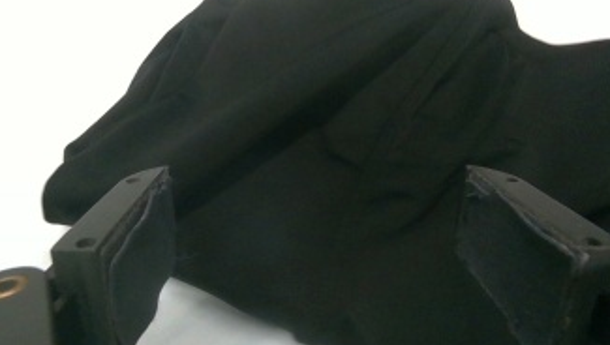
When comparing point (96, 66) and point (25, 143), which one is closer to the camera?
point (25, 143)

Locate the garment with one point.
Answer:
(366, 150)

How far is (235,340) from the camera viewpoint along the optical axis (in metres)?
0.13

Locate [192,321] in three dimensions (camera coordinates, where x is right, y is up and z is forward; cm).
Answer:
(-3.6, -4.7, 12.6)

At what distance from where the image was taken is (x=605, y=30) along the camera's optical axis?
0.25 meters

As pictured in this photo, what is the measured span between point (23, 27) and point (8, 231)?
0.341 feet

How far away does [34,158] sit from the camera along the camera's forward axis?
0.14 meters

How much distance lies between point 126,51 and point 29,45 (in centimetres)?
4.2

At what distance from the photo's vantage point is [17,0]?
0.18 m

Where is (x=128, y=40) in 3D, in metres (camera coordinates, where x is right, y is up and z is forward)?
(-0.082, 0.062, 0.183)

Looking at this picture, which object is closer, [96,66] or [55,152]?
[55,152]

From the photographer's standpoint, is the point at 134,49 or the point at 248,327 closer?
the point at 248,327

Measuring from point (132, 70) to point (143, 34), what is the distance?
0.078 ft

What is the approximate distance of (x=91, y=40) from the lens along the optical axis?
0.18 metres

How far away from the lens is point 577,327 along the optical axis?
7.1 centimetres

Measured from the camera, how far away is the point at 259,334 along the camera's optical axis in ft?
0.38

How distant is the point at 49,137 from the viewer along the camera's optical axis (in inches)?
5.90

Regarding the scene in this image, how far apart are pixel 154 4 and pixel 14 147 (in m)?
0.10
